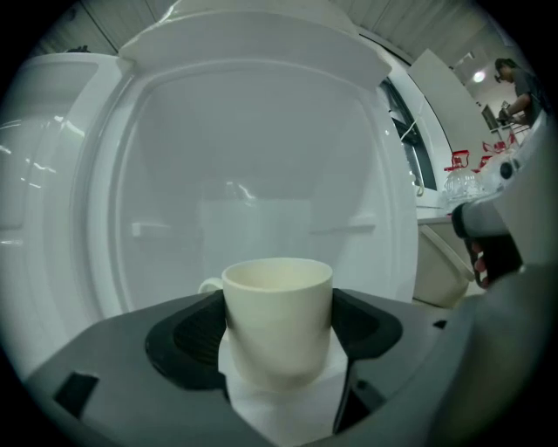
Tell me the distance between the spot at pixel 222,259 and the cup at 277,300. Give it in centimetres. Roughly is fine. Use a full sentence. -> Going straight from the spot at pixel 222,259 to the cup at 277,300 covers 20 cm.
At what distance from the camera does the spot at pixel 256,250 appear, in centimetres? Roughly is fine. Use a full sentence. -> The distance from the camera to the spot at pixel 256,250 is 23 cm.
How far does the camera sit from the spot at pixel 196,282, in centimetres? Roughly is fine. Use a full sentence. -> The distance between the camera and the spot at pixel 196,282 comes out to 21 cm.
